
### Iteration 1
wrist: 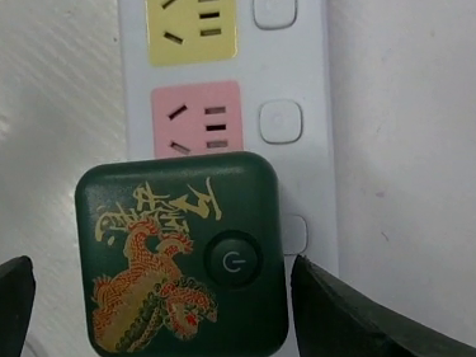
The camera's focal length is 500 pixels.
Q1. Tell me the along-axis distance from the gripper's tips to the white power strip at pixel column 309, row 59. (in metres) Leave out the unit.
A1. 0.075

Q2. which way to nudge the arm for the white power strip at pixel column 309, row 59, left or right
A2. right


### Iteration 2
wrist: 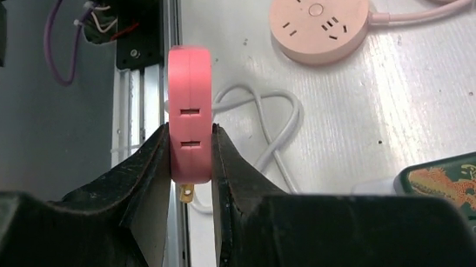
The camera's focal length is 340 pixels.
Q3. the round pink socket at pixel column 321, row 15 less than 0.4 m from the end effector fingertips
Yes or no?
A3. Yes


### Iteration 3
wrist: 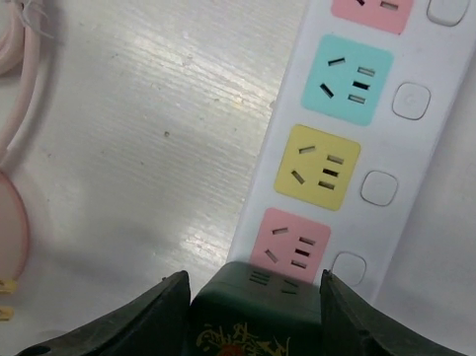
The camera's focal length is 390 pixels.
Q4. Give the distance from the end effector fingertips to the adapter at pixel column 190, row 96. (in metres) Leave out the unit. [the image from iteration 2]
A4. 0.026


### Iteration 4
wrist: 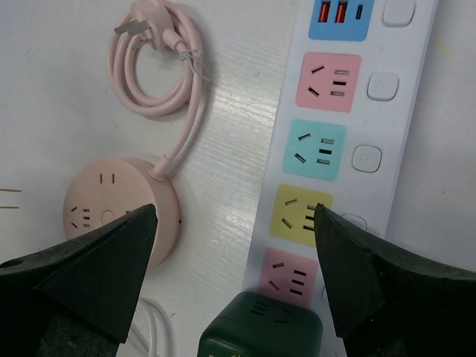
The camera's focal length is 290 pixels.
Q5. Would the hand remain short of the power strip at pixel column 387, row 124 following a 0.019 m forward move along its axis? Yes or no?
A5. Yes


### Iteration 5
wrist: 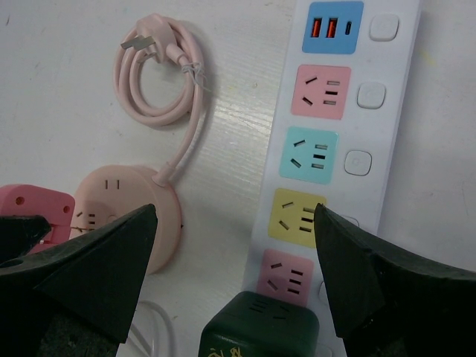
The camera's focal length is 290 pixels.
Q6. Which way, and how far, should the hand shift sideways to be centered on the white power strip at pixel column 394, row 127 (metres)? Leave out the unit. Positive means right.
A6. +0.095

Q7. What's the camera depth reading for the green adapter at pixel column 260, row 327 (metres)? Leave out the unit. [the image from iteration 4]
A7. 0.149

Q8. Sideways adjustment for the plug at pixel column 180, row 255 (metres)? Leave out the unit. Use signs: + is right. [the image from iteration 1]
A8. +0.006

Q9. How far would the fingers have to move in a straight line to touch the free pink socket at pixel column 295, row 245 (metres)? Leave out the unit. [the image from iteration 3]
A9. 0.050

